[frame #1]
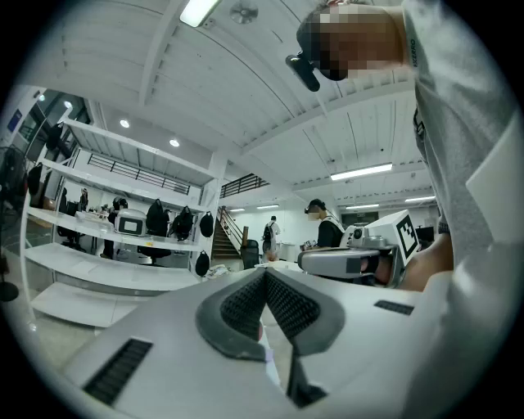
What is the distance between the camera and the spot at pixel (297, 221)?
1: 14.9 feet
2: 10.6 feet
1
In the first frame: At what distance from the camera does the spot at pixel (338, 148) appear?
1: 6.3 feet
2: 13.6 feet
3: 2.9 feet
1
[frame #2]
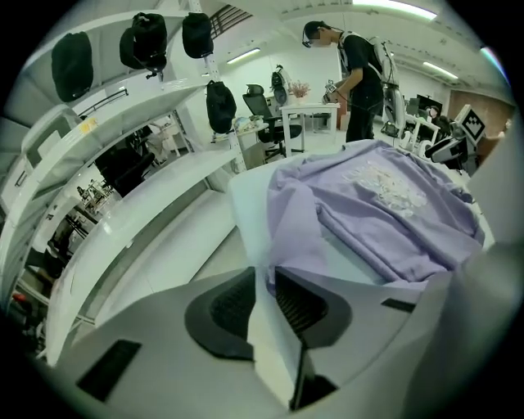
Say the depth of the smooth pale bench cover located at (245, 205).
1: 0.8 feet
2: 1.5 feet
1
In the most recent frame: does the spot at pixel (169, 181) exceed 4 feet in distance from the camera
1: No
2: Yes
1
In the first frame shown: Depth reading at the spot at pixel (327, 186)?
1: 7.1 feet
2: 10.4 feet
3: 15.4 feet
2
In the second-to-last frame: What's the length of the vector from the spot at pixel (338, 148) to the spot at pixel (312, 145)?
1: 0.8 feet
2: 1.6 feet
2
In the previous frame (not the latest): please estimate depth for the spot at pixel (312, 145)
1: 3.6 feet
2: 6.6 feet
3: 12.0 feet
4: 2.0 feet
2
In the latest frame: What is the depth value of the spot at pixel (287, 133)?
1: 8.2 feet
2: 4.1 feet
2
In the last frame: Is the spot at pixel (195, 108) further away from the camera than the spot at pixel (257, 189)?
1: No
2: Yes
2
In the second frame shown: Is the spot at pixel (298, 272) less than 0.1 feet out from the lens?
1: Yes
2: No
2
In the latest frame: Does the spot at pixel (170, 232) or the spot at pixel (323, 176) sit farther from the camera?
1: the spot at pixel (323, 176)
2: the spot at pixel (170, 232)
2
